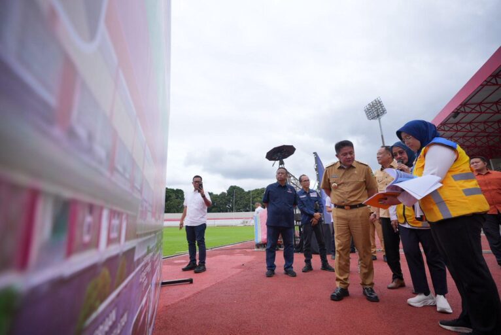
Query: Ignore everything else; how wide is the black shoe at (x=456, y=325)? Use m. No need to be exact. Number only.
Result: 0.1
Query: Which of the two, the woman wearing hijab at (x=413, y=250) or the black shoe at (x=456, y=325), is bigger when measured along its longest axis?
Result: woman wearing hijab
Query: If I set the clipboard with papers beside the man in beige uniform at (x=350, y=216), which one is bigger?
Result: man in beige uniform
